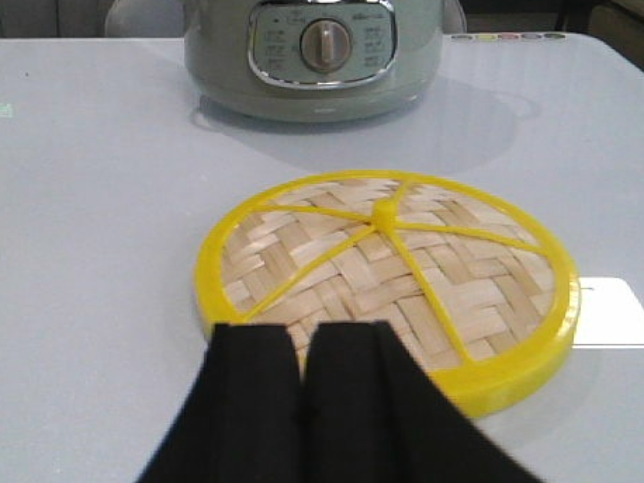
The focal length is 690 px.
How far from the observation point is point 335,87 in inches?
21.97

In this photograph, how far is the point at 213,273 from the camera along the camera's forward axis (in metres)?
0.393

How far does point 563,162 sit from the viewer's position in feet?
1.845

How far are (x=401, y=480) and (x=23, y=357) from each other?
0.325 m

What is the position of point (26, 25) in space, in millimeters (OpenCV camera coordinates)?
(-628, -457, 1425)

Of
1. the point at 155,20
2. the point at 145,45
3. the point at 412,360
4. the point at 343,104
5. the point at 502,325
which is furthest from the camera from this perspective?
the point at 155,20

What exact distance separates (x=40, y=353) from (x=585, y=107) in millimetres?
528

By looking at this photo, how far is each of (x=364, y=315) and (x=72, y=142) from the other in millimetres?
350

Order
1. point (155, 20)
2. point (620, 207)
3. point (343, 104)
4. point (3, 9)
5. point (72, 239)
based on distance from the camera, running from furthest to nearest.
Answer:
point (3, 9)
point (155, 20)
point (343, 104)
point (620, 207)
point (72, 239)

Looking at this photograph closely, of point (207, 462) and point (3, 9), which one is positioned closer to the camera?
point (207, 462)

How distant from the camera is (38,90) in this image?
0.683 meters

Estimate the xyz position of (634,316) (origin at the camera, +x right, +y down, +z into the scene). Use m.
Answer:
(0.174, 0.041, 0.402)

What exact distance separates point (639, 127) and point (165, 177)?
1.366ft

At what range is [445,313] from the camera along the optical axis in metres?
0.352

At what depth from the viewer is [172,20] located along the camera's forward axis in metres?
0.909

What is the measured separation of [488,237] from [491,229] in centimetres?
1.5

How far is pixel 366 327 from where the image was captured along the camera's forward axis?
117 mm

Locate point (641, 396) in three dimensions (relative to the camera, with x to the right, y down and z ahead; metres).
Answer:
(0.154, 0.074, 0.350)

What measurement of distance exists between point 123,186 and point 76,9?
1039mm

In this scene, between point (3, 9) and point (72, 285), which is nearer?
point (72, 285)

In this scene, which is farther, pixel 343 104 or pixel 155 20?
pixel 155 20

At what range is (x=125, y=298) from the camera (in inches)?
15.98

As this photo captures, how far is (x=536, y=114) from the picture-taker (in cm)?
64.6
